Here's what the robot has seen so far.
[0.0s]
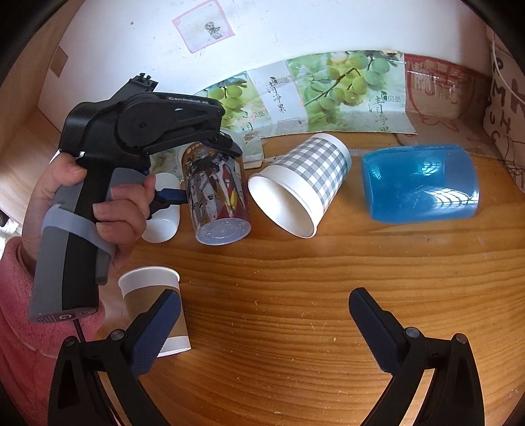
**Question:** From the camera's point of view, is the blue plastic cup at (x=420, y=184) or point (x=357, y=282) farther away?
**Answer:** Point (x=357, y=282)

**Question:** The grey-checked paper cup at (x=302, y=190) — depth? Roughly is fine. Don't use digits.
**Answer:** Fourteen centimetres

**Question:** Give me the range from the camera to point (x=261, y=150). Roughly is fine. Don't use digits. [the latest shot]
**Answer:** Twenty-eight centimetres

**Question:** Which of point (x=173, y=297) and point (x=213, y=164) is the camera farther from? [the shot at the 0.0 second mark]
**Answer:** Point (x=213, y=164)

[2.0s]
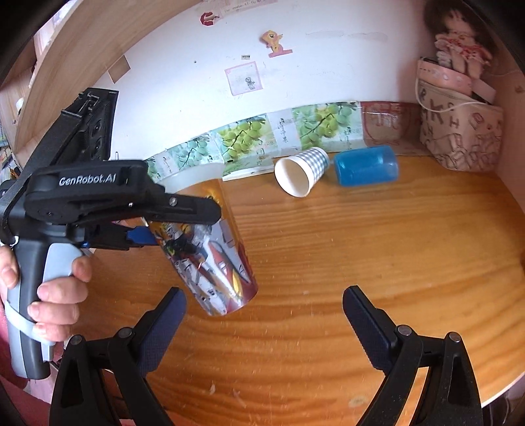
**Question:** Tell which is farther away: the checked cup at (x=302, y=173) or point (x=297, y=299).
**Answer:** The checked cup at (x=302, y=173)

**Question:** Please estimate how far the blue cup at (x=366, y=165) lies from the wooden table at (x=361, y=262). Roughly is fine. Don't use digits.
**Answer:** Sixteen centimetres

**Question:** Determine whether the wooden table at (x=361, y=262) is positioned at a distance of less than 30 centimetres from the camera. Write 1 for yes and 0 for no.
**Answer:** 1

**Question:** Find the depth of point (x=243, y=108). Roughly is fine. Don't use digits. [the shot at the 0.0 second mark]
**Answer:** Twenty-eight centimetres

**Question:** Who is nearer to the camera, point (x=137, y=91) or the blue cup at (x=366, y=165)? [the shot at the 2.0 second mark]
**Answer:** The blue cup at (x=366, y=165)

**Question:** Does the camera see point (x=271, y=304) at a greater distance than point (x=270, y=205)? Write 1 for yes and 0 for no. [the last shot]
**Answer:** 0

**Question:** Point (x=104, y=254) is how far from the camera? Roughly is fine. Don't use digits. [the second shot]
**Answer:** Forty-four centimetres

